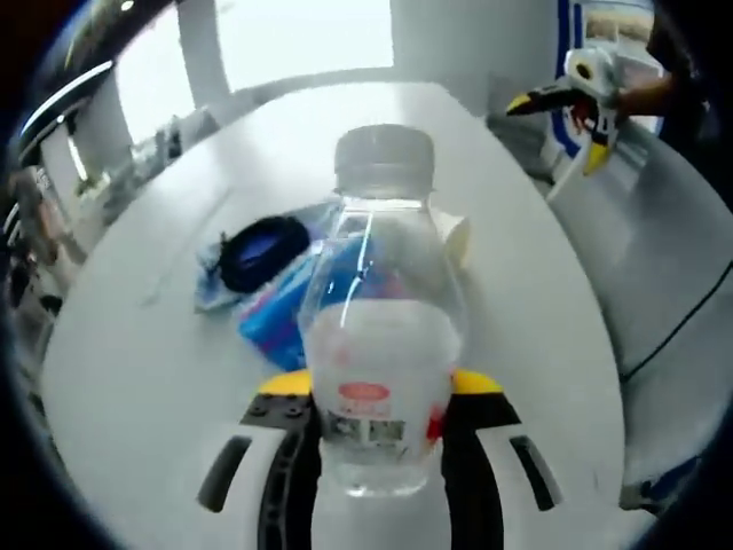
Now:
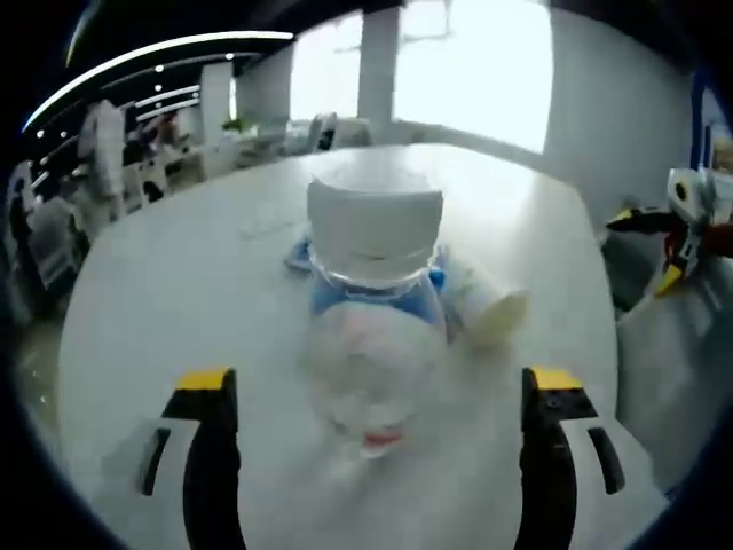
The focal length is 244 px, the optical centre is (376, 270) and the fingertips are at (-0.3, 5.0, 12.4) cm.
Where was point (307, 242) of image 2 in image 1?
[211, 268]
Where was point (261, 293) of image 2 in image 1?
[190, 355]
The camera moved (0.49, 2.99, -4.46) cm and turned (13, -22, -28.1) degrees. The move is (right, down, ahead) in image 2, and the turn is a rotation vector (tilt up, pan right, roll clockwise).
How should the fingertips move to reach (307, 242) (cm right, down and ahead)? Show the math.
In image 1: (211, 268)
Lens distortion: too large to triangulate
Estimated depth ≈ 32.5 cm
Right of the camera ≈ -9.5 cm
Down from the camera ≈ -3.9 cm
From the fingertips = (right, down, depth) - fingertips = (-9.5, -3.9, 32.5) - (-0.3, 5.0, 12.4) = (-9.2, -8.9, 20.1) cm
Is that point where the fingertips would close? no
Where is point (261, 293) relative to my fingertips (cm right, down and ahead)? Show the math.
In image 1: (190, 355)
Lens distortion: too large to triangulate
Estimated depth ≈ 26.9 cm
Right of the camera ≈ -13.8 cm
Down from the camera ≈ 2.8 cm
From the fingertips = (right, down, depth) - fingertips = (-13.8, 2.8, 26.9) - (-0.3, 5.0, 12.4) = (-13.5, -2.2, 14.5) cm
Is that point where the fingertips would close? no
